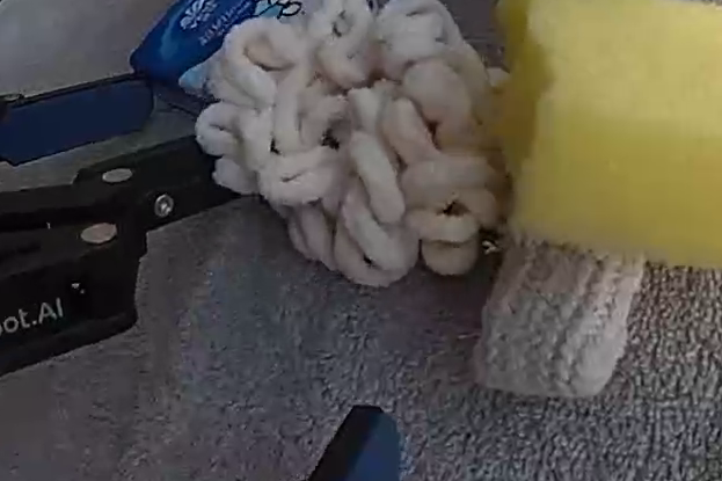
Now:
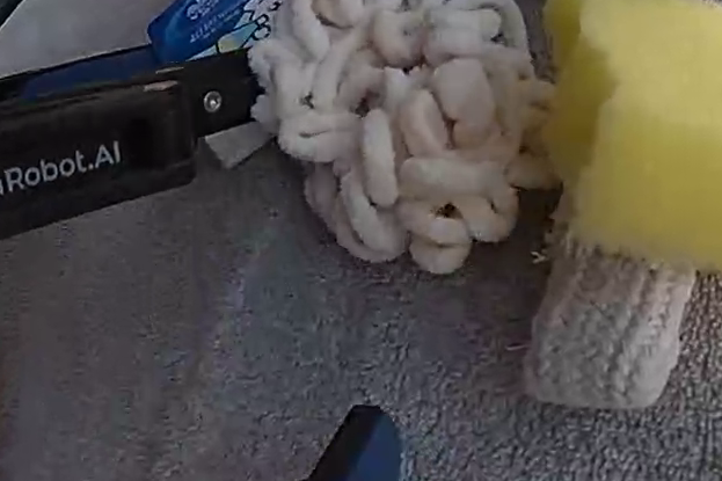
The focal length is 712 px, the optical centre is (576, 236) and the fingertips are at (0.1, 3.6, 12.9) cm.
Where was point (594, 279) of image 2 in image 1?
[541, 269]
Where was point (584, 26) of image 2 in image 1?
[532, 22]
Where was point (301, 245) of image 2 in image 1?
[268, 240]
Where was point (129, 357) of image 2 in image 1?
[97, 351]
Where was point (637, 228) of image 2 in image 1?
[581, 220]
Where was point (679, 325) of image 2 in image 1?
[627, 315]
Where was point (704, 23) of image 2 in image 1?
[657, 17]
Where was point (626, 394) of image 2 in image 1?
[570, 383]
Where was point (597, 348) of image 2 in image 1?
[542, 336]
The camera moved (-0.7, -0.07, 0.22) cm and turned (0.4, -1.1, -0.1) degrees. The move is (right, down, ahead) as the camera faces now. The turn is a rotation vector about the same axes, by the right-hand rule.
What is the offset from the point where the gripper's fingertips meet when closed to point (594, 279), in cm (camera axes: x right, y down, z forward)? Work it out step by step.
Match in image 1: (541, 269)
Lens distortion: small
Corrected for the turn = (541, 269) rotated by (-0.4, 1.1, 0.1) degrees = (555, 274)
Parallax in x = 555 - 594 = -39 px
Pixels from centre = 555 - 576 = -21 px
Depth = (focal length · move right - pixels from centre · move ahead) / parallax = (712 · (-0.7) - (-21) · 0.22) / (-39) = (-498.4 - (-4.62)) / (-39) = -493.78 / (-39) = 12.7 cm
Right of the camera = (x - centre x) · depth / focal length = (594 - 576) · 12.7 / 712 = 0.3 cm
Down from the camera = (y - centre y) · depth / focal length = (279 - 236) · 12.7 / 712 = 0.8 cm
Offset = (right, down, depth) - fingertips = (0.3, 0.8, 12.7) - (0.1, 3.6, 12.9) = (0.2, -2.8, -0.2) cm
Would closing now pinch that exact spot? no
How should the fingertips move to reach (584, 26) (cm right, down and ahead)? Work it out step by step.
Match in image 1: (532, 22)
Lens distortion: small
Corrected for the turn = (532, 22) rotated by (-0.4, 1.1, 0.1) degrees = (546, 28)
Parallax in x = 546 - 584 = -38 px
Pixels from centre = 546 - 576 = -30 px
Depth = (focal length · move right - pixels from centre · move ahead) / parallax = (712 · (-0.7) - (-30) · 0.22) / (-38) = (-498.4 - (-6.6)) / (-38) = -491.8 / (-38) = 12.9 cm
Right of the camera = (x - centre x) · depth / focal length = (584 - 576) · 12.9 / 712 = 0.1 cm
Down from the camera = (y - centre y) · depth / focal length = (26 - 236) · 12.9 / 712 = -3.8 cm
Offset = (right, down, depth) - fingertips = (0.1, -3.8, 12.9) - (0.1, 3.6, 12.9) = (0.0, -7.4, 0.0) cm
Would closing now pinch that exact spot? no
